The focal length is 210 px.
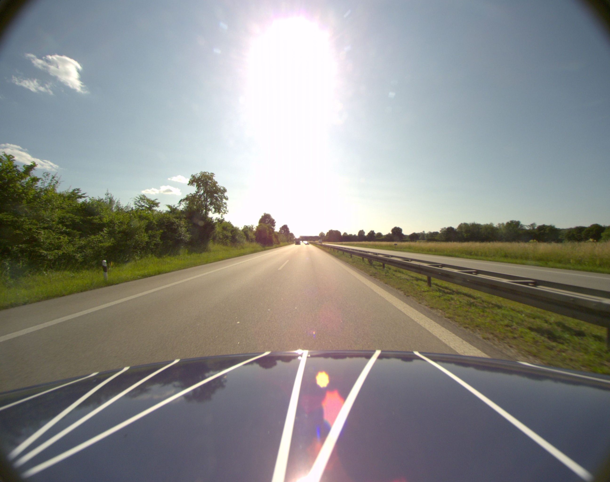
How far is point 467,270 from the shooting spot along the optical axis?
1186cm

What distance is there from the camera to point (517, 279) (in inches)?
359

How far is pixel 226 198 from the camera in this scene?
3318cm

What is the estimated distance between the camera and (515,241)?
927 inches

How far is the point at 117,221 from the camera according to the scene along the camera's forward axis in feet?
51.2

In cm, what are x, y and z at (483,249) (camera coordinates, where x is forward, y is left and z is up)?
(2434, -2010, -73)

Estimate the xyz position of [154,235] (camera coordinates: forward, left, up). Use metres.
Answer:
(17.50, 12.37, 0.60)

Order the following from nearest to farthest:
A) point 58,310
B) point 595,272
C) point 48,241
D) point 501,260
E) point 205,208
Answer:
point 58,310 → point 48,241 → point 595,272 → point 501,260 → point 205,208

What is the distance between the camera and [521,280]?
8.87 metres

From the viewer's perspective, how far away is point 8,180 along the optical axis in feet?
31.5

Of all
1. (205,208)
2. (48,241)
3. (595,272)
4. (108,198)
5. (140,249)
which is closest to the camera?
(48,241)

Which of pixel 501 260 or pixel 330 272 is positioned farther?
pixel 501 260

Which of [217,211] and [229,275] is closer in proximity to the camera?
[229,275]

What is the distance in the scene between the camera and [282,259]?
20.2 meters

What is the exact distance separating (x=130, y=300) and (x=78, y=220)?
33.6ft

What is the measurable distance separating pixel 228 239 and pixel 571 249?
1535 inches

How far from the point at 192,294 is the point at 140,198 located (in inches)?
926

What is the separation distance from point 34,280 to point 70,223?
426 centimetres

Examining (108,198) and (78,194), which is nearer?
(78,194)

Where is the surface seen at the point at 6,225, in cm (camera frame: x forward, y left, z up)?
(921, 1291, 79)

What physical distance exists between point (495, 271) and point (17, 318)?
718 inches

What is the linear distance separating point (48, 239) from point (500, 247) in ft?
119

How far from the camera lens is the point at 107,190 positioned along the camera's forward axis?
20.0 metres
